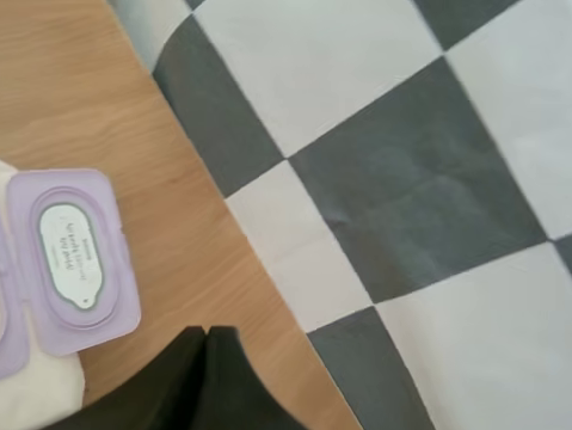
By how much does the camera's distance to the point at (163, 78) exceed its distance to the point at (42, 110)? No need to be exact. Don't use digits.
Nine centimetres
By how much does the camera's distance to the point at (484, 358) exceed its distance to the point at (564, 67)? No need to be exact. Don't use digits.
Seven centimetres
By how much does the camera's distance to the point at (530, 375) exceed its distance to the open lid at (73, 256)? No need to be exact. Don't use digits.
Eight centimetres
